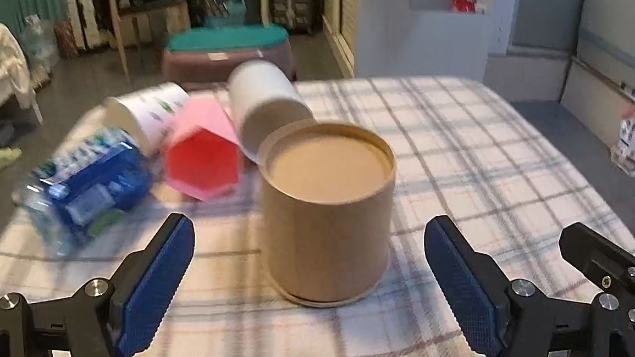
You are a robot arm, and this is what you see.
The brown paper cup at 328,177: how wide? (Unit: inches) Roughly is fine.
about 3 in

Please tell me the depth of the brown paper cup at 328,177 as seen from the camera. (Unit: inches) Roughly is fine.
about 7 in

How far is the brown paper cup at 328,177 from the white cup at 264,100? (Unit: inches) Roughly is fine.
about 5 in

From where this photo was taken, how far away is the white cup at 264,100? (Unit: inches) Roughly is fine.
about 11 in

